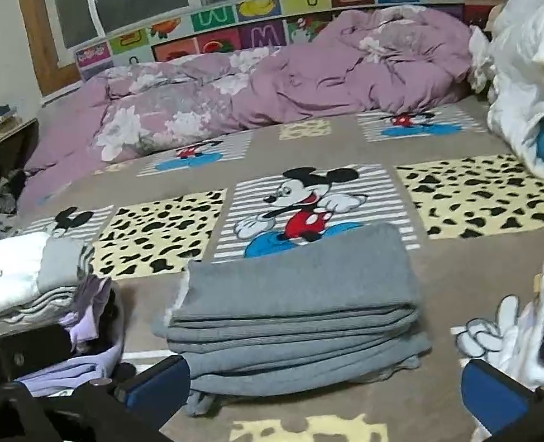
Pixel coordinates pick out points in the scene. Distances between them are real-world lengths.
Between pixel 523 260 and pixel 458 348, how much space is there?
0.564 ft

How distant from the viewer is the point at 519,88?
29.17 inches

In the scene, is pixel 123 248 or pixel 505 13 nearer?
pixel 123 248

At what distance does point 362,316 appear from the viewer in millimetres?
335

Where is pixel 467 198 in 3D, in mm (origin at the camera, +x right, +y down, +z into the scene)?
(299, -40, 594)

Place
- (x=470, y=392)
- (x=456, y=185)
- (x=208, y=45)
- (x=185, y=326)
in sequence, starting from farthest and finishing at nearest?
(x=208, y=45)
(x=456, y=185)
(x=185, y=326)
(x=470, y=392)

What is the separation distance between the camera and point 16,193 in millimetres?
1471

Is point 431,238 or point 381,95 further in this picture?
point 381,95

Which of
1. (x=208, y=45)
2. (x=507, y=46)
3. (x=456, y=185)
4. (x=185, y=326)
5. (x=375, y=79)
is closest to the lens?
(x=185, y=326)

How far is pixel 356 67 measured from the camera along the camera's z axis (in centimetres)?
119.4

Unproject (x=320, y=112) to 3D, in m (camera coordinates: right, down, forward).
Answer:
(0.133, -0.311, 1.153)

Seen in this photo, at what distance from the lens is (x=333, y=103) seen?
1146 millimetres

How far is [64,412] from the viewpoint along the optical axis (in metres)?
0.073

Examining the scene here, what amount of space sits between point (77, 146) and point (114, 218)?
63.1cm

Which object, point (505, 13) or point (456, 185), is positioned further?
point (505, 13)

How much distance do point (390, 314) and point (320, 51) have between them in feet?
3.753

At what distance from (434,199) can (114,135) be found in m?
1.004

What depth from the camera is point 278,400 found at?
0.342m

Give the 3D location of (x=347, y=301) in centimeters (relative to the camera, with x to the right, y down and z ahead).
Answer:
(6.3, 6.7, 34.1)

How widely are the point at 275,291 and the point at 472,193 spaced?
40.0 centimetres

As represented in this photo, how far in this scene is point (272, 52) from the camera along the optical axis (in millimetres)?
1379

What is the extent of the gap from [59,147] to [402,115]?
1.152 meters

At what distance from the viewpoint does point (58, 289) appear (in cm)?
39.8
